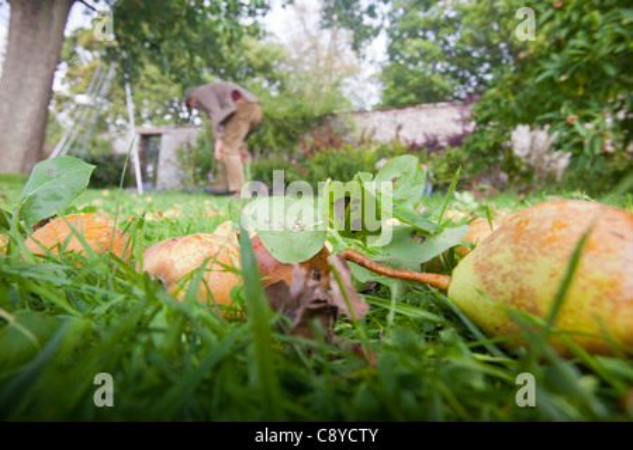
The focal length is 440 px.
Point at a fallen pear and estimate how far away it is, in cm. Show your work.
Location: (192, 259)
Edges: (144, 256), (241, 277)
Size in pixels = √((241 − 144)² + (277 − 256)²) = 99 px
True size ≈ 6.4 cm
Depth = focal length × true size ÷ size in pixels = 440 × 6.4 ÷ 99 = 28.4 cm
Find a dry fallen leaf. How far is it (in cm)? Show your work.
Location: (315, 300)
Edges: (270, 305), (359, 296)
Size in pixels = √((359 − 270)² + (305 − 296)²) = 89 px
True size ≈ 4.8 cm
Depth = focal length × true size ÷ size in pixels = 440 × 4.8 ÷ 89 = 23.7 cm
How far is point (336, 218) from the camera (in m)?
0.308
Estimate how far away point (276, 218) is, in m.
0.313
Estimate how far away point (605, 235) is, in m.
0.211
